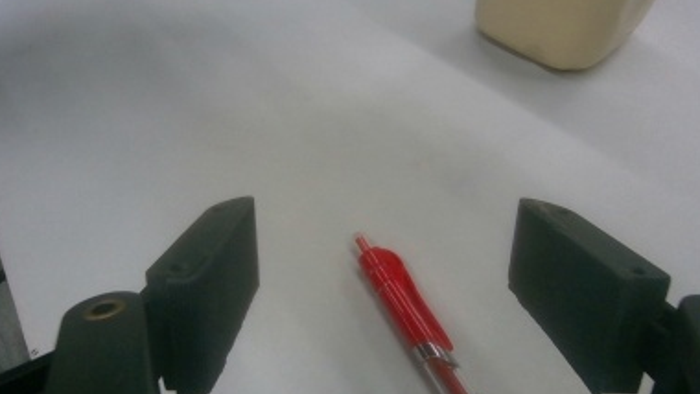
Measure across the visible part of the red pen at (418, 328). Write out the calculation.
True size ≈ 1.3 cm
Edges: (404, 337), (434, 319)
Size in pixels = √((434 - 404)² + (337 - 319)²) = 35 px
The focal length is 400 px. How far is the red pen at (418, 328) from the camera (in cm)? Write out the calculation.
Depth = focal length × true size / size in pixels = 400 × 1.3 / 35 = 14.9 cm
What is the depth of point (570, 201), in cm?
18.9
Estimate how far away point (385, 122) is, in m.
0.224
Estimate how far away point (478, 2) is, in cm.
24.8
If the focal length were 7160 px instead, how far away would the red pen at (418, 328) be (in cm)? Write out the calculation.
Depth = focal length × true size / size in pixels = 7160 × 1.3 / 35 = 265.9 cm
